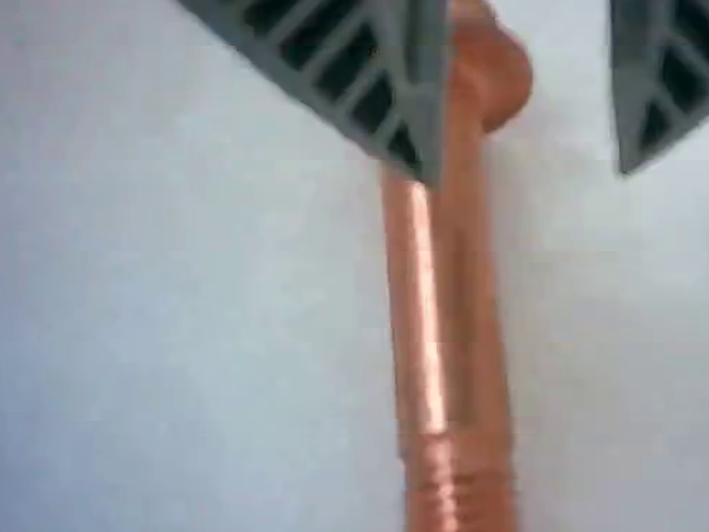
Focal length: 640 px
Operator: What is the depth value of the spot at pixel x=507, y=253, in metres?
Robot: 0.157
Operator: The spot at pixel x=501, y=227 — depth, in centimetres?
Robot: 15.5
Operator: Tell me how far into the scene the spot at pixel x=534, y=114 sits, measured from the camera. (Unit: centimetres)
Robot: 14.6
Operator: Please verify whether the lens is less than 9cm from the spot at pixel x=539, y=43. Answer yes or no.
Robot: No
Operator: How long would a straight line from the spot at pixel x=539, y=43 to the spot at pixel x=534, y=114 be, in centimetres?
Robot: 1.5
